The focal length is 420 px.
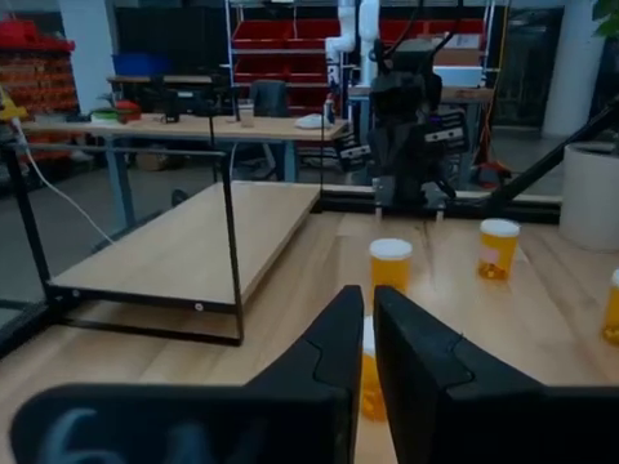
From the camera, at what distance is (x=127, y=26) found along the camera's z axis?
4.106 metres

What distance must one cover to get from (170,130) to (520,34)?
418.3 cm

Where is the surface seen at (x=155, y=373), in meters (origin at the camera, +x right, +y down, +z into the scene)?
(-0.131, 0.121, 0.363)

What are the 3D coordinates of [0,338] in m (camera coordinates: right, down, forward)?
(-0.277, 0.096, 0.389)

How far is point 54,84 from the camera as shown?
405.0 cm

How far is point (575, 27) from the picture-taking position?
173.80 inches

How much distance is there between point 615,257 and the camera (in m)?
0.564

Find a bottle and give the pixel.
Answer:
(365, 375)

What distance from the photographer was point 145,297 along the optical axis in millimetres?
398

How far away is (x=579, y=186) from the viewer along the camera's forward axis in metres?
0.579

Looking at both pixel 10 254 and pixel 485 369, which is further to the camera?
pixel 10 254

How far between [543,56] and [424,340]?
558.8 centimetres

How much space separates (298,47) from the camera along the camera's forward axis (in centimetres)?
384.3

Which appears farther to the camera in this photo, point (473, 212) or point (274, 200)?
point (473, 212)

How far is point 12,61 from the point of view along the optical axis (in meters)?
3.714

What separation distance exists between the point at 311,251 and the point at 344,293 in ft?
1.621

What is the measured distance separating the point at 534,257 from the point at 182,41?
426.4 cm

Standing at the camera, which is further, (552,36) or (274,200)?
(552,36)
